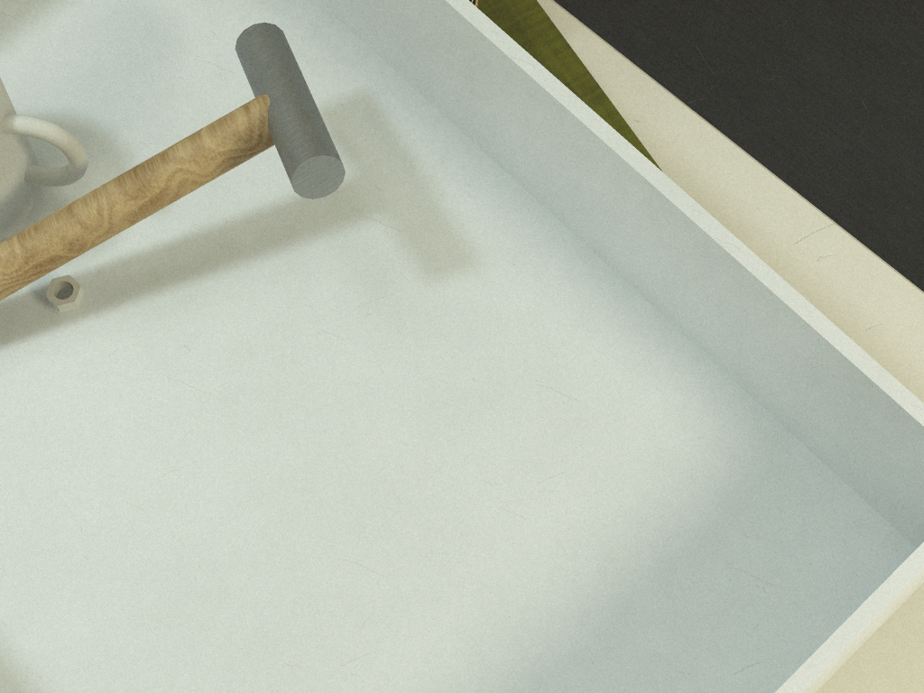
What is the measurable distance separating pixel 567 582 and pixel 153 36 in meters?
0.383

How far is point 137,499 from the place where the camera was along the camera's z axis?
944 mm

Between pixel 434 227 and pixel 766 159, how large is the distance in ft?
3.508

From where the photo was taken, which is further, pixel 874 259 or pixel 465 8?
pixel 874 259

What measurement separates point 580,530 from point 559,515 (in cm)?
1.3

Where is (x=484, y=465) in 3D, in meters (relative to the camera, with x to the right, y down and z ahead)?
(0.011, 0.060, 0.949)

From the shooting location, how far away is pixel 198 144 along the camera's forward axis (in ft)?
3.057

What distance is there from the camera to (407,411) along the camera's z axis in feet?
3.152

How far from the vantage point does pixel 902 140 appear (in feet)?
6.606

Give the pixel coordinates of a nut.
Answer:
[60, 285]

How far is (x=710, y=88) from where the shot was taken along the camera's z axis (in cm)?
203.9

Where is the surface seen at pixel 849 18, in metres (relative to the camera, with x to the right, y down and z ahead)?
(0.426, -0.360, 2.072)

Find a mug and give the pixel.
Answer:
(25, 165)

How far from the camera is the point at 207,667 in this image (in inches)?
35.86

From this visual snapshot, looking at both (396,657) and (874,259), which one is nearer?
(396,657)

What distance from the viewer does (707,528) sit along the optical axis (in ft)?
3.071

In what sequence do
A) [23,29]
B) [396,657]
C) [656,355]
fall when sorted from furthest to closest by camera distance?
[23,29], [656,355], [396,657]

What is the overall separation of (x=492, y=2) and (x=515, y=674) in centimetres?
38.0

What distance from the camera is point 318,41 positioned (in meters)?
1.045
